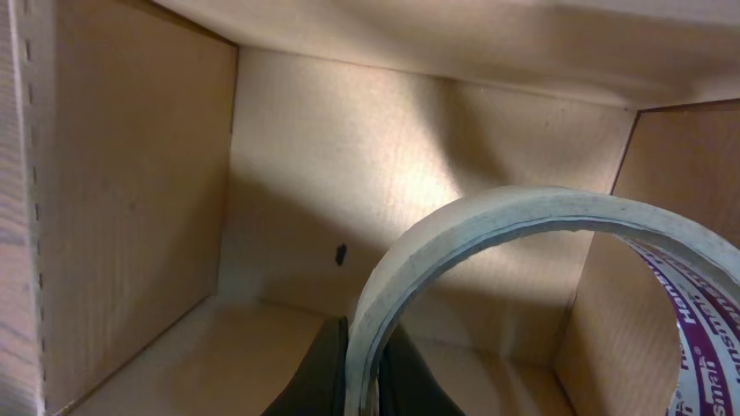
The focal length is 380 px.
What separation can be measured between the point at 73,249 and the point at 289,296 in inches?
4.32

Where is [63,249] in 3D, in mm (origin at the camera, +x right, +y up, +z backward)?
(-86, -12, -105)

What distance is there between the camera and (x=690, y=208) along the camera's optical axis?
0.12 metres

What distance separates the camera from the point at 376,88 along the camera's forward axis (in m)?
0.17

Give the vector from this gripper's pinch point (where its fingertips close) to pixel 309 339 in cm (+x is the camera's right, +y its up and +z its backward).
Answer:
(-2.8, -2.9, -8.6)

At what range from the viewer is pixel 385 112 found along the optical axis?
6.91 inches

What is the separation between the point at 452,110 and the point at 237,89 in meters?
0.10

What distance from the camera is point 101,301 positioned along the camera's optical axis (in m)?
0.12

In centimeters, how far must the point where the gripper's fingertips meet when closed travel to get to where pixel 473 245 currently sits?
4.2

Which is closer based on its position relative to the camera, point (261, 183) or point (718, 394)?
point (718, 394)

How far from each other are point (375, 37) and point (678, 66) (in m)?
0.08

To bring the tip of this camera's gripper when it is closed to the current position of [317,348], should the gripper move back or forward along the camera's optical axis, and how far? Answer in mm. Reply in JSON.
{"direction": "back", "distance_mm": 20}

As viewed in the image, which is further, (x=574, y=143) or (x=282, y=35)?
(x=574, y=143)

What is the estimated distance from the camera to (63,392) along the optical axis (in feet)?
0.38

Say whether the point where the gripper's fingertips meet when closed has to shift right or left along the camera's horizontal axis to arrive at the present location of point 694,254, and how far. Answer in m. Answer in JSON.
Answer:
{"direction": "right", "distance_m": 0.063}

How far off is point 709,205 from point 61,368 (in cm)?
20.4

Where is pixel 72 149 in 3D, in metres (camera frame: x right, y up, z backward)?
(-0.081, 0.016, -0.102)

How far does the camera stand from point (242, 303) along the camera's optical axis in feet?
0.66

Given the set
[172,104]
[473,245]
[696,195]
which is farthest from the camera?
[172,104]

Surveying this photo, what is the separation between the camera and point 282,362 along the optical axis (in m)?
0.16

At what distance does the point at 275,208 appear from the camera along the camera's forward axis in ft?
0.64

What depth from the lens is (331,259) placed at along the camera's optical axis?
0.20 metres

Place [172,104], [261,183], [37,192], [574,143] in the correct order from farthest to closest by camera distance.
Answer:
[261,183], [574,143], [172,104], [37,192]

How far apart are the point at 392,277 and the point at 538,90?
0.13 metres

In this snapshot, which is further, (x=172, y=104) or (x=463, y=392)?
(x=463, y=392)

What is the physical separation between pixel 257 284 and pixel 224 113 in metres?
0.09

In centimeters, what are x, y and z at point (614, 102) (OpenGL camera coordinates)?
(10.2, 4.3, -15.3)
